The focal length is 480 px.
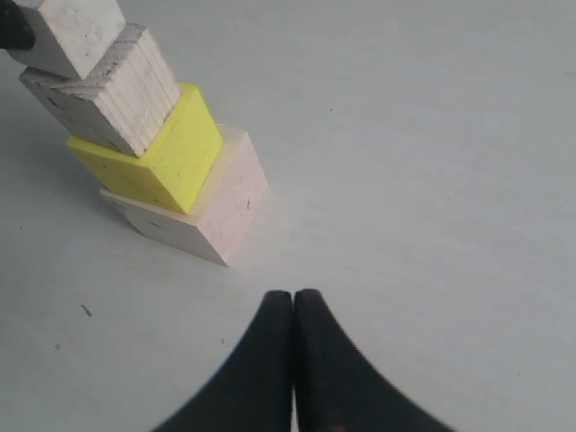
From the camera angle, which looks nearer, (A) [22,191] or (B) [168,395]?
(B) [168,395]

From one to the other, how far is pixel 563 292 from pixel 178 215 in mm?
268

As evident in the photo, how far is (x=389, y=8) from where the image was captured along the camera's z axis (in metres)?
0.481

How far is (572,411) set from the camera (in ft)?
1.008

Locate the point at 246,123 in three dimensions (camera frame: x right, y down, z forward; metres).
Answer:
(-0.038, -0.087, 0.447)

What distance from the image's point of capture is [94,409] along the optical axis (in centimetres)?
35.8

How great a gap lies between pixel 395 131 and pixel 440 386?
0.678ft

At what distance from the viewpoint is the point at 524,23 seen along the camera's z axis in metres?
0.444

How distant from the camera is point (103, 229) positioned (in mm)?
424

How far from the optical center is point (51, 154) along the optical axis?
471mm

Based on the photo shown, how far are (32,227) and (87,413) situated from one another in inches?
6.93

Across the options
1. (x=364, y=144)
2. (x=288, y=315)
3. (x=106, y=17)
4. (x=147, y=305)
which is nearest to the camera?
(x=288, y=315)

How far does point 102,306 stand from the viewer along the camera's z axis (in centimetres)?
39.2

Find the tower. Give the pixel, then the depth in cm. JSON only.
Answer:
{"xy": [166, 163], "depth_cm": 27.8}

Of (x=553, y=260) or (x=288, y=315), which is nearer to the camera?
(x=288, y=315)

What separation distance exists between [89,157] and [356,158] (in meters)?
0.217

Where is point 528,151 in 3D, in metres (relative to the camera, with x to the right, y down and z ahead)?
(0.193, -0.052, 0.388)

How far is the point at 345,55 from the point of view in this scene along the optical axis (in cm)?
46.4
